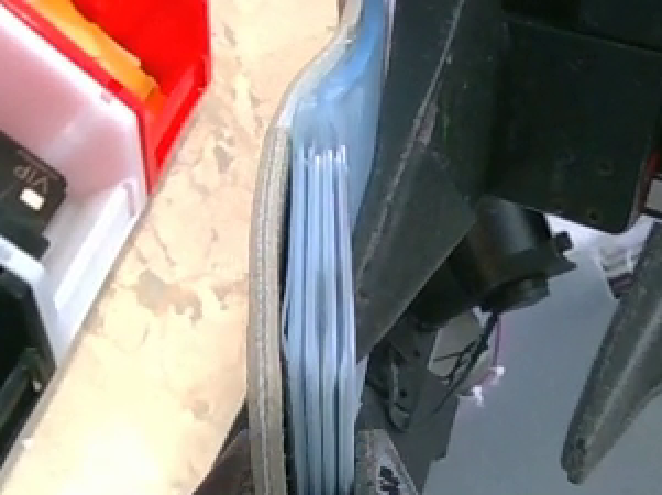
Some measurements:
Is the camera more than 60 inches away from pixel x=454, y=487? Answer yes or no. No.
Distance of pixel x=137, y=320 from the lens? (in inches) About 19.6 inches.
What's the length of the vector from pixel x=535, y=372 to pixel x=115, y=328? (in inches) About 16.2 inches.
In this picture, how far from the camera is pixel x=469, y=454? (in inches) About 25.3 inches.
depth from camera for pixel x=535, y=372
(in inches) About 29.7 inches.
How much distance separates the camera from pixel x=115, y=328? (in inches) About 19.1 inches.
